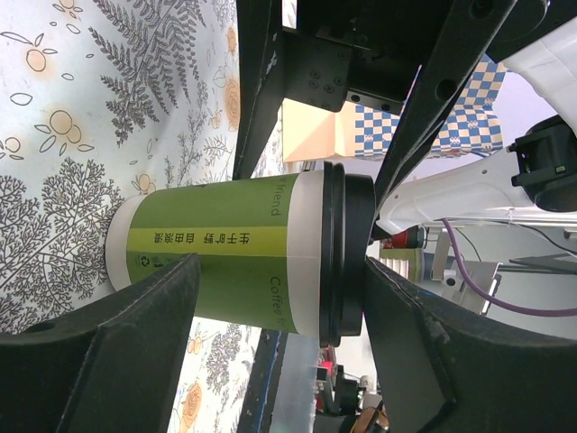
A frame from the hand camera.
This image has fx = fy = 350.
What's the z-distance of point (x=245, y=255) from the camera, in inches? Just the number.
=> 6
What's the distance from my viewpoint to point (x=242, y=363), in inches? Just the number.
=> 14
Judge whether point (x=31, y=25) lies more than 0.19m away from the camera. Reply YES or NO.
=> NO.
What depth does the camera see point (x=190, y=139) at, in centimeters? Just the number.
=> 25
